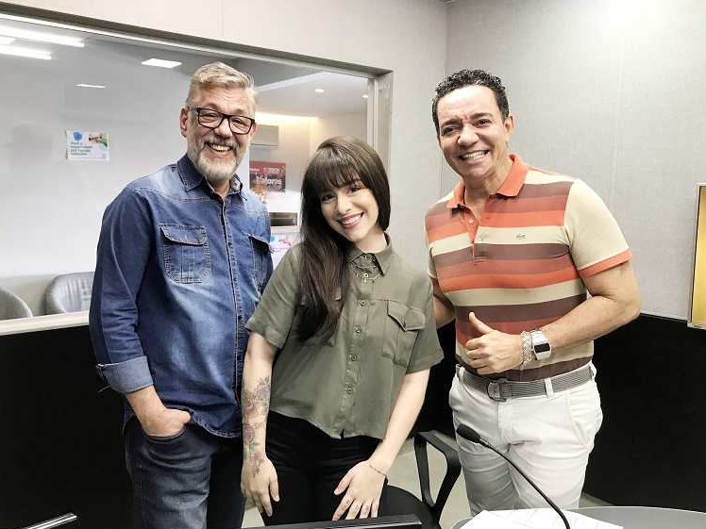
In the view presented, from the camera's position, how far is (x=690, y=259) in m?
2.77

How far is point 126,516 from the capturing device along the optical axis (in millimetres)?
2682

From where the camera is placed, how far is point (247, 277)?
1.68 metres

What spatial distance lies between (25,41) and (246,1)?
1.01 m

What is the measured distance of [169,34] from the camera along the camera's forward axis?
2615 mm

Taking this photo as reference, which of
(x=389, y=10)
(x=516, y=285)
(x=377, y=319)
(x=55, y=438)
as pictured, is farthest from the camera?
(x=389, y=10)

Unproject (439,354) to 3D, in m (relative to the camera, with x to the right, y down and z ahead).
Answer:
(0.24, 0.25, 1.61)

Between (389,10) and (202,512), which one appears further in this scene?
(389,10)

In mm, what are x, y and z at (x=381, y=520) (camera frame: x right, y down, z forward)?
(35, 313, 697)

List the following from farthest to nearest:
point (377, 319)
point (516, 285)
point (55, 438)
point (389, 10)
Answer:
point (389, 10) → point (55, 438) → point (516, 285) → point (377, 319)

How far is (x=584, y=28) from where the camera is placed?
3.11 meters

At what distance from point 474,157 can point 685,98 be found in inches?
63.0

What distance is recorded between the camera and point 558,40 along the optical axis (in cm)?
323

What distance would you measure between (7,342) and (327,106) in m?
2.11

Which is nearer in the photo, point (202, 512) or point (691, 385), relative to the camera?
point (202, 512)

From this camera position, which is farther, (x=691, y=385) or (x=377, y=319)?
(x=691, y=385)

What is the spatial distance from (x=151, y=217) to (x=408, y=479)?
2447 mm

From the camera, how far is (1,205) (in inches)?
95.5

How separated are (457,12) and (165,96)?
2005 mm

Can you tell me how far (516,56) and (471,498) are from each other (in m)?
2.62

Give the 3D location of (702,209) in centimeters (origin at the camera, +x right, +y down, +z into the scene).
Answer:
(159, -25, 262)

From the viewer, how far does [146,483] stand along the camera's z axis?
5.20 ft

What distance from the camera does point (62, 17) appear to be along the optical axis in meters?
2.35
